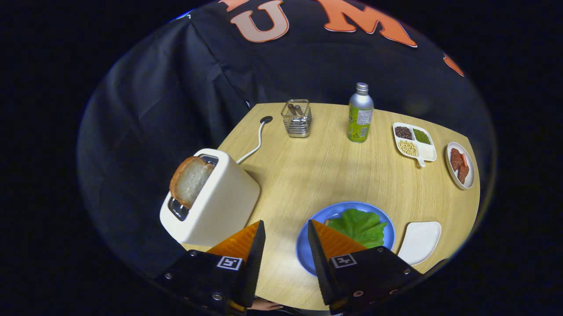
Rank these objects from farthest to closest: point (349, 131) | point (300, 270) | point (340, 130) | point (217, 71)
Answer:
point (217, 71) > point (340, 130) > point (349, 131) > point (300, 270)

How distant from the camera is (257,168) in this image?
43.1 centimetres

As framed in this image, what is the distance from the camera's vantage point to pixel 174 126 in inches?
24.55

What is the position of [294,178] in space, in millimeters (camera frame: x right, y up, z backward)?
(25, -44, -377)

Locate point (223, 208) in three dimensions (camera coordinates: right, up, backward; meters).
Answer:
(-0.111, -0.092, -0.229)

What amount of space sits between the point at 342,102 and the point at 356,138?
1.181 ft

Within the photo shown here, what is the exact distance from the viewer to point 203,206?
186 mm

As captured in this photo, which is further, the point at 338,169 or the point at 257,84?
the point at 257,84

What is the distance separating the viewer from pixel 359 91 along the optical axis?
261mm

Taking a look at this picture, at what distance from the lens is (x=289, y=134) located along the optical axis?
0.466 meters

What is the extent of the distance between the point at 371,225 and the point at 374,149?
0.810 feet

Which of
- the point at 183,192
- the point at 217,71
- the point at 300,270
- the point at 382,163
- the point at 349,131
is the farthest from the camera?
the point at 217,71

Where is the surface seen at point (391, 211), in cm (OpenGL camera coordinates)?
(24.2, -12.6, -24.7)

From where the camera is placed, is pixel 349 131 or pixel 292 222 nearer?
pixel 292 222

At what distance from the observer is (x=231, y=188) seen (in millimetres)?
245

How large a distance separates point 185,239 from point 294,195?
26.7cm

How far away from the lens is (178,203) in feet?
0.670

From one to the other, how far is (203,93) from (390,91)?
1.010m

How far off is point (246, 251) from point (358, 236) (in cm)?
23.5

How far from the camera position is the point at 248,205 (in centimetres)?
31.2

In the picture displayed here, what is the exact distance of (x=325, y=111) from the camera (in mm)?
525

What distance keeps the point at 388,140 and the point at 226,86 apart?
0.944m

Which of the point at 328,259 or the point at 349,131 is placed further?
the point at 349,131
